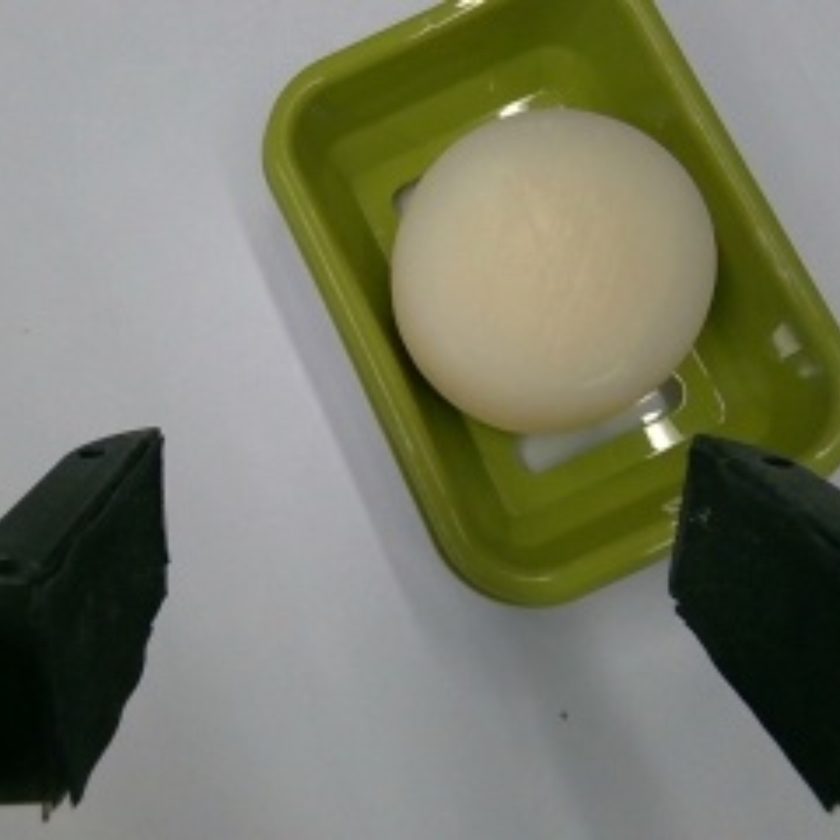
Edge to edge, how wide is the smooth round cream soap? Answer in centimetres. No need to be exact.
Around 7 centimetres.
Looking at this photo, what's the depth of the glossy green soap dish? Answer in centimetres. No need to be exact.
Around 17 centimetres.
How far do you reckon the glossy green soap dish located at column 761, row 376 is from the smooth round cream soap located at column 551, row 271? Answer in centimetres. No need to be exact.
Around 6 centimetres.
